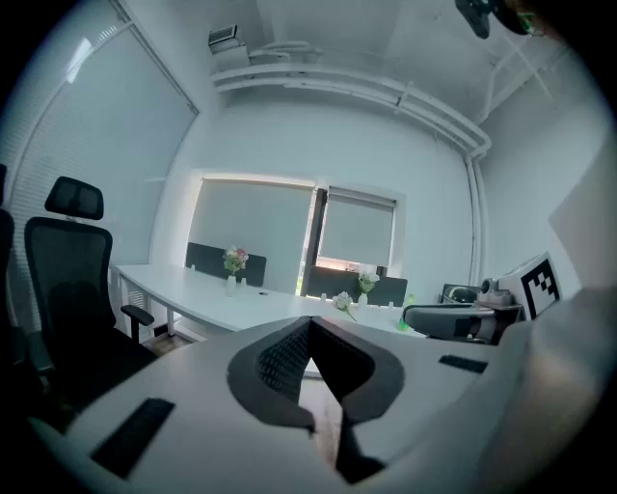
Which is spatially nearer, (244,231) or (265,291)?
(265,291)

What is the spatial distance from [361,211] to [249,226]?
1.07 m

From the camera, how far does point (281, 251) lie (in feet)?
4.14

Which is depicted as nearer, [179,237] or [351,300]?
[351,300]

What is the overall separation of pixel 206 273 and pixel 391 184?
6.000 ft

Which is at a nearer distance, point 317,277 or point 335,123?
point 317,277

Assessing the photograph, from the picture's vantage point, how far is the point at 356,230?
1332 mm

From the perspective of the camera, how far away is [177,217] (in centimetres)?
113.2

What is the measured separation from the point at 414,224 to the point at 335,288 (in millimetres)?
916

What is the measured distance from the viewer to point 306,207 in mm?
1294

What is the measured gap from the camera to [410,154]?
1204mm

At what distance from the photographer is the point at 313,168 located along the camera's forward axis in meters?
1.19

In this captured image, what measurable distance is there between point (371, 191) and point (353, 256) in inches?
25.35

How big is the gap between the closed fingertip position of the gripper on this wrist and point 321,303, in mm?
947

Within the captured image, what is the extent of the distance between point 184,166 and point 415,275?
2403mm

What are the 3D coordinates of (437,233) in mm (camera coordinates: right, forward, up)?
(1238, 1135, 121)

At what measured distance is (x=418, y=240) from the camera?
44.44 inches

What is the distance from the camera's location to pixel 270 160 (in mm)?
1199

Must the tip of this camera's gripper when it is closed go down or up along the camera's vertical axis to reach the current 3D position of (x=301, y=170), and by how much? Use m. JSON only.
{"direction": "up", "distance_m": 0.722}

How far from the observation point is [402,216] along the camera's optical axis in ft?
3.97

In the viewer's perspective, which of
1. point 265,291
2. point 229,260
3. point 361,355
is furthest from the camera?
point 265,291

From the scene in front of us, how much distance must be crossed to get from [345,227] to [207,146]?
1.72 metres

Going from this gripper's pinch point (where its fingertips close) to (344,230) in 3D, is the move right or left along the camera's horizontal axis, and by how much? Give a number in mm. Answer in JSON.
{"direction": "right", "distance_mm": 326}

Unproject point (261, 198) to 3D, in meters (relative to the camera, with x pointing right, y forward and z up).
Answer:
(-0.445, 1.303, 0.457)

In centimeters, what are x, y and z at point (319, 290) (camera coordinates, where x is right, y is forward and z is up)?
(8.0, 105.5, -33.1)

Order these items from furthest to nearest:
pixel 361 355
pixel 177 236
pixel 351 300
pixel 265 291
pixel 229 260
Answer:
pixel 177 236, pixel 265 291, pixel 351 300, pixel 229 260, pixel 361 355

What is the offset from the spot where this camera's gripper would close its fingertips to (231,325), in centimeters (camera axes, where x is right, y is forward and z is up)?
(-31.6, 39.2, -26.4)
